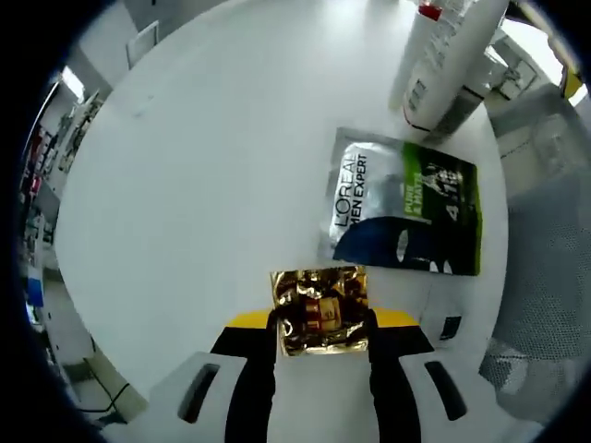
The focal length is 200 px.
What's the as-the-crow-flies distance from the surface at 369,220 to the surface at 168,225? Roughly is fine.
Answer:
Approximately 188 mm.
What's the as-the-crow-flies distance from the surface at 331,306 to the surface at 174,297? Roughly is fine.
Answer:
Approximately 146 mm.
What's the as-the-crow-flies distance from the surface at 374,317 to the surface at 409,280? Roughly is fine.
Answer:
Approximately 67 mm.
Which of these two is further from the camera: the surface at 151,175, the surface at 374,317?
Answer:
The surface at 151,175.
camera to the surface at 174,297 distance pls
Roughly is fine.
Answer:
Approximately 141 mm.
